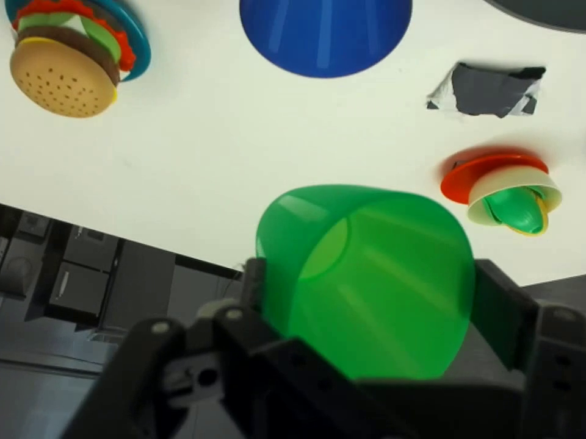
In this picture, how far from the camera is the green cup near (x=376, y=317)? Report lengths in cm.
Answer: 19.0
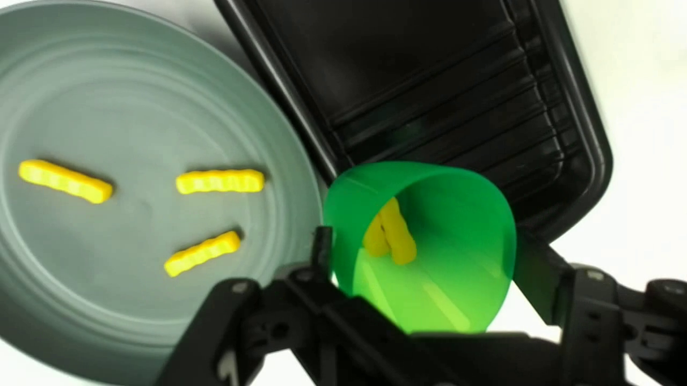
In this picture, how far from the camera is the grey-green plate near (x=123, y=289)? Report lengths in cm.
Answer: 28.8
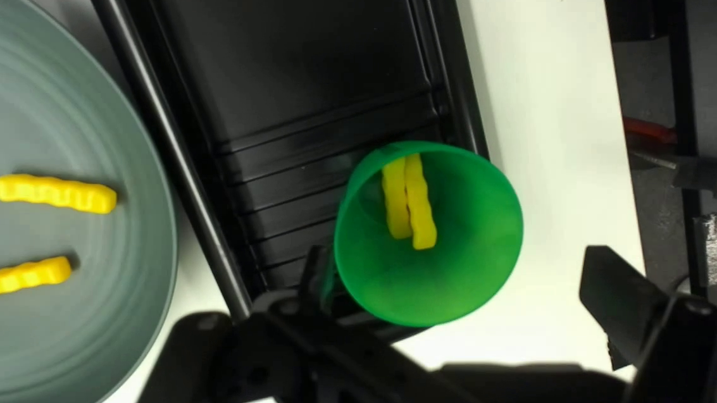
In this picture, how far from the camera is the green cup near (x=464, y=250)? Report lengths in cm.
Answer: 22.3
